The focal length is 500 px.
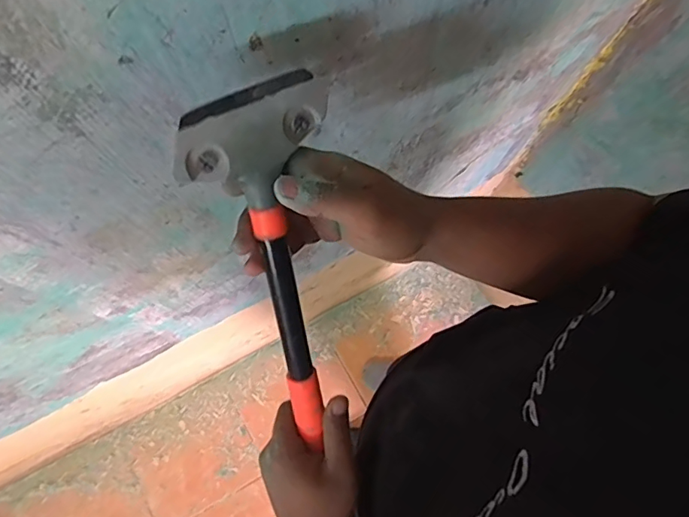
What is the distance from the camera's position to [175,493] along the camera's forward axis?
4.201 ft

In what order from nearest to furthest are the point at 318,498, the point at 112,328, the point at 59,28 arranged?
the point at 59,28 < the point at 318,498 < the point at 112,328

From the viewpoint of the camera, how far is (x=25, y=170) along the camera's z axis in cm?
31.1

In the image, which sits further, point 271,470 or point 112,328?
point 112,328

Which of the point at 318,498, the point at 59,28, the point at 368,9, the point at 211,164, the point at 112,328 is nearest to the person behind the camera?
the point at 59,28

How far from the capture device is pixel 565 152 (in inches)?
31.00

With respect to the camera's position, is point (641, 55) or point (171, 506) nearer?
point (641, 55)

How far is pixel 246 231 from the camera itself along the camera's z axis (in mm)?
321

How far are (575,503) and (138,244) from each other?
432 millimetres

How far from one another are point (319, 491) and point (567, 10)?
1.580 ft

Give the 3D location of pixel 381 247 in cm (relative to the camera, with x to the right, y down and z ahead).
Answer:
(2.2, -0.7, 30.3)

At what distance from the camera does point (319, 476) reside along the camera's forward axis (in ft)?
1.261

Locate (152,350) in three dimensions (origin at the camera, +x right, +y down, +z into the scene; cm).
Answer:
(-31.5, 15.1, 82.5)

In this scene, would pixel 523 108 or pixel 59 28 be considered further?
pixel 523 108

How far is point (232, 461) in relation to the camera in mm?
1307

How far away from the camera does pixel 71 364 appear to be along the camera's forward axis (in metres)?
0.695

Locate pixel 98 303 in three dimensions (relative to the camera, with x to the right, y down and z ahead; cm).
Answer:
(-26.7, 4.9, 54.4)

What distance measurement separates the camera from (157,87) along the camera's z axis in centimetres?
30.7

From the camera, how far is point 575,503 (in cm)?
38.9

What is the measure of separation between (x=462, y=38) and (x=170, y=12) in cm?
26.9

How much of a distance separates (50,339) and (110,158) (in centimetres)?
32.5

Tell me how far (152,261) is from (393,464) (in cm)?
31.1

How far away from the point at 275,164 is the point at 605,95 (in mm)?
541
